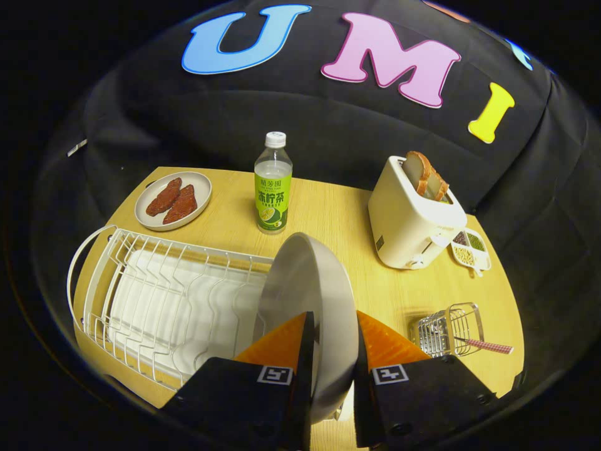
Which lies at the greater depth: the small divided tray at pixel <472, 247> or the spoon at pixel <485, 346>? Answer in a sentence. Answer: Of the small divided tray at pixel <472, 247> and the spoon at pixel <485, 346>, the more remote from the camera is the small divided tray.
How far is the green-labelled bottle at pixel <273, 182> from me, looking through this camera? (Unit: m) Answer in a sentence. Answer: Measured from the camera, the green-labelled bottle at pixel <273, 182> is 0.290 metres away.
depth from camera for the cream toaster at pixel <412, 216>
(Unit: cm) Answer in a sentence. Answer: The cream toaster at pixel <412, 216> is at a depth of 26.8 centimetres.
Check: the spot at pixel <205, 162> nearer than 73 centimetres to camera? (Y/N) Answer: Y
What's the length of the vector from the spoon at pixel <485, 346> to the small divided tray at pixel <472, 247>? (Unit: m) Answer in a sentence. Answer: Taking depth into account, the spoon at pixel <485, 346> and the small divided tray at pixel <472, 247> are 0.333 metres apart.
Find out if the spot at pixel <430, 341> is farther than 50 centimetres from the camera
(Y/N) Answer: N
